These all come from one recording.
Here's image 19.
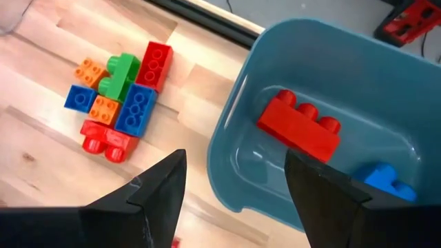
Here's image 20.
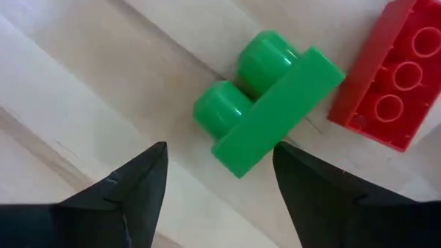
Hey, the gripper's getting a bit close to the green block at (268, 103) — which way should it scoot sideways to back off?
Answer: left
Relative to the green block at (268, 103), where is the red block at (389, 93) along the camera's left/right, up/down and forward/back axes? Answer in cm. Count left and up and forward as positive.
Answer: -5.7, +0.5, +0.3
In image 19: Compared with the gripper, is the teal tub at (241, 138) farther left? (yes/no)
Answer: No
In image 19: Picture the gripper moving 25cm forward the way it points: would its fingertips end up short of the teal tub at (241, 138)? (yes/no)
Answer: No
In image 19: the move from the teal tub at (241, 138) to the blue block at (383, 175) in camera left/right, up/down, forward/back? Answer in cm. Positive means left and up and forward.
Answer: -16.5, -4.1, -3.7
